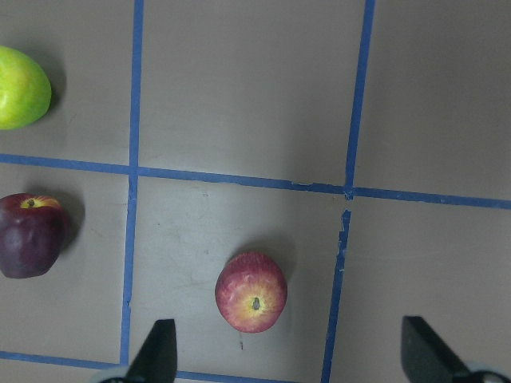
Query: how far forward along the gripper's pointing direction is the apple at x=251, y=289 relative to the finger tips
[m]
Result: about 0.195 m
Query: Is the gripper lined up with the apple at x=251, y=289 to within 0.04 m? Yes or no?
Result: no
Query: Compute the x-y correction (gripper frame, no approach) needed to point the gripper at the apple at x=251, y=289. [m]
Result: left: 0.020 m; down: 0.059 m
